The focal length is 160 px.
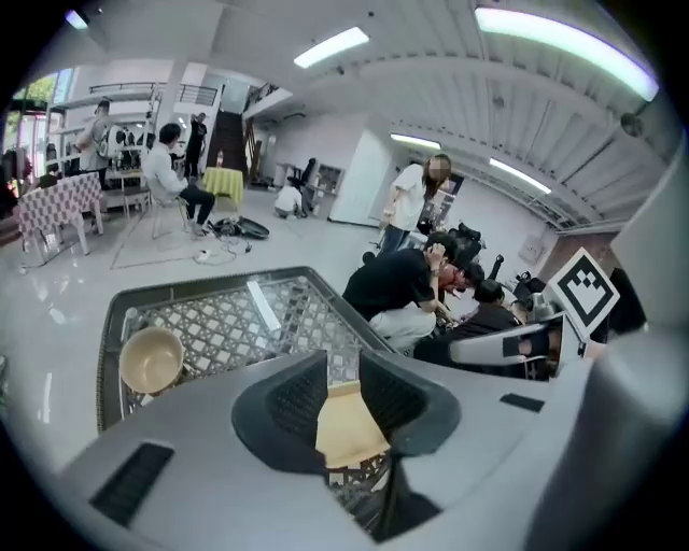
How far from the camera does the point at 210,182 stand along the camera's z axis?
1848 mm

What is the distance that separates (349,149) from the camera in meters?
3.140

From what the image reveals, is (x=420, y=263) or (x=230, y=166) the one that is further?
(x=230, y=166)

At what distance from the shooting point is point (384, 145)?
11.248 ft

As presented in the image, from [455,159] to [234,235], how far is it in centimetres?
489.2

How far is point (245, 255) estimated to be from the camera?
158.8 centimetres

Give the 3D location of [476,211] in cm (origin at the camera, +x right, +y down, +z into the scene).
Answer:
(358.3, -162.4, 343.1)

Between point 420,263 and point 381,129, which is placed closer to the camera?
point 420,263

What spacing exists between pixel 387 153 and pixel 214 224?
4.234m

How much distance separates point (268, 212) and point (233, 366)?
129.30 inches

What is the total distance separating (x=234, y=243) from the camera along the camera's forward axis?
1.672 meters

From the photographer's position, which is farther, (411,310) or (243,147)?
(243,147)

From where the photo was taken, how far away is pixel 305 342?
351mm

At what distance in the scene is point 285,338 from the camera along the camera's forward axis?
1.122 feet

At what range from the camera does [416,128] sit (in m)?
2.694

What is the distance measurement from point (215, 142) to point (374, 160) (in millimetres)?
4813

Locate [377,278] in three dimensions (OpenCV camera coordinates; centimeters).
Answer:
(18.9, 3.1, 84.5)

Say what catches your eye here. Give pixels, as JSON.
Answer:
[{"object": "container", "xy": [347, 425]}, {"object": "bowl", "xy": [152, 359]}]
